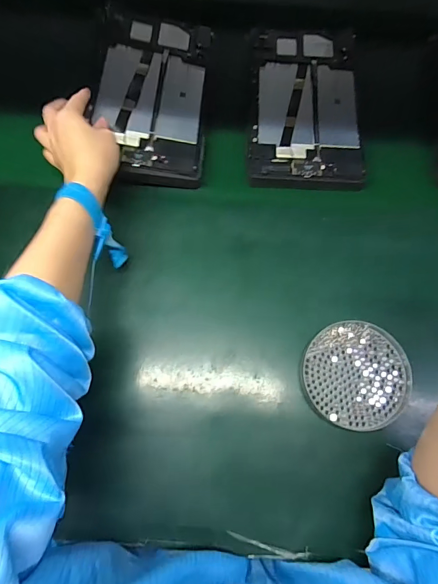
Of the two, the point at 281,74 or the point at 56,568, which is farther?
the point at 281,74

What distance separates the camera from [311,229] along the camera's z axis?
0.487 meters

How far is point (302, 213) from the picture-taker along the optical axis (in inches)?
19.27

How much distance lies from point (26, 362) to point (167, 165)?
0.310 meters

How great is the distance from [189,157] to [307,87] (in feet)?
0.640

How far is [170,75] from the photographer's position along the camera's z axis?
0.512 metres

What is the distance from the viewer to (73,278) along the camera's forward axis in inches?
13.78

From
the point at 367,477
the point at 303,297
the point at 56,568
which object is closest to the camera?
the point at 56,568

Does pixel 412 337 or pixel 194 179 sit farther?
pixel 194 179

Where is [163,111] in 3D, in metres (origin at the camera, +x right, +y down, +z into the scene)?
(-0.072, -0.235, 0.493)

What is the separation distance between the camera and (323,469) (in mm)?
397

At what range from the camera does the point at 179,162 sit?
1.573 ft

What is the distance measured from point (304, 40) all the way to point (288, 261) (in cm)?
32.8

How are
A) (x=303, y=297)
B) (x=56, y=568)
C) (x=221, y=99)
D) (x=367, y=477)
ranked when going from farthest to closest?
(x=221, y=99)
(x=303, y=297)
(x=367, y=477)
(x=56, y=568)

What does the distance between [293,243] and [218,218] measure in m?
0.101

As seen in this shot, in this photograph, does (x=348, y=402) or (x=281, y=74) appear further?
(x=281, y=74)

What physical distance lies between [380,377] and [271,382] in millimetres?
119

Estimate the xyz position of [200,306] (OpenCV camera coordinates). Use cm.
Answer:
(-2.2, 1.7, 44.9)

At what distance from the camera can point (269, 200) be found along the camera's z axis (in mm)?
484

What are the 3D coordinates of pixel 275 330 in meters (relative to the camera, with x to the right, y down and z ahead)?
(0.066, 0.046, 0.444)

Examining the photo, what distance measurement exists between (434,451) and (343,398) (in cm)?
11.8

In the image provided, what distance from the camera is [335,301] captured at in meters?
0.463

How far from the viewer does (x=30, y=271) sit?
31.8 cm
